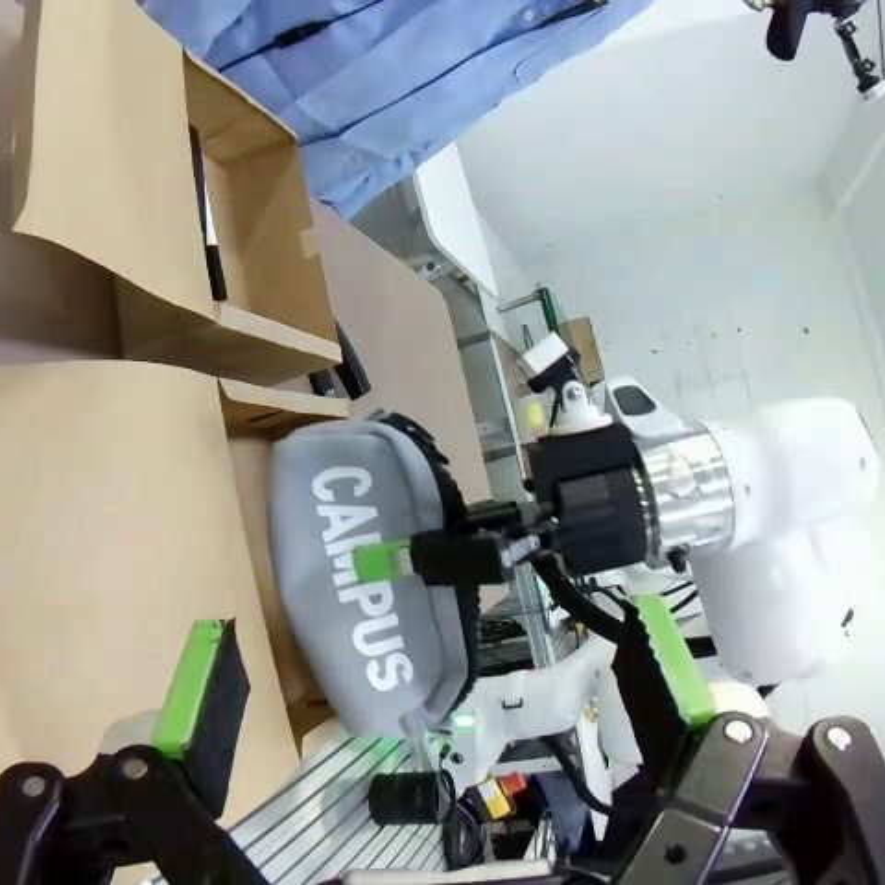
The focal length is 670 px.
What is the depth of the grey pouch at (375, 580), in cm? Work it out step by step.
Real span ≈ 20.5 cm
Edge pixels: (349, 421), (400, 734)
Apparent span = √((400 - 349)² + (734 - 421)²) = 317 px
Distance = focal length × real span / apparent span = 670 × 20.5 / 317 = 43.3 cm
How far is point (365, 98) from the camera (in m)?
0.73
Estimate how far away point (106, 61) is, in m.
0.30
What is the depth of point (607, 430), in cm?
38.7
